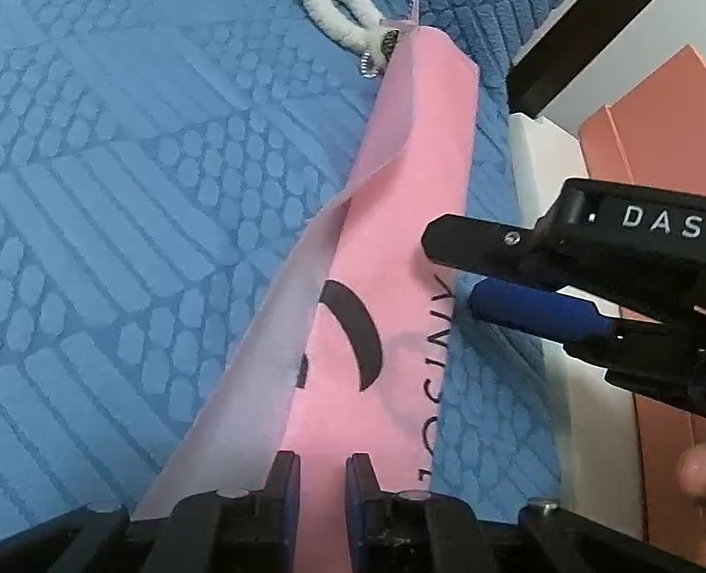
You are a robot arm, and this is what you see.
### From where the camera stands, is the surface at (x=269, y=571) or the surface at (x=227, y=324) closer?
surface at (x=269, y=571)

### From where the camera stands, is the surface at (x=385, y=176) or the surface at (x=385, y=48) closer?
surface at (x=385, y=176)

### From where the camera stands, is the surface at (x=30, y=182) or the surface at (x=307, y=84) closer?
surface at (x=30, y=182)

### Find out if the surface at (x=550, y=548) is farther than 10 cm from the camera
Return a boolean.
false

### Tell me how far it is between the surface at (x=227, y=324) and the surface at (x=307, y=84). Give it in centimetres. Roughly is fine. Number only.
15

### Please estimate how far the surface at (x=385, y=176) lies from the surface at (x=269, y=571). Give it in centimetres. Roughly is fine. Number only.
19

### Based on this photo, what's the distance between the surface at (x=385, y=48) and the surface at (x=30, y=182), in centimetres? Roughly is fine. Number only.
21

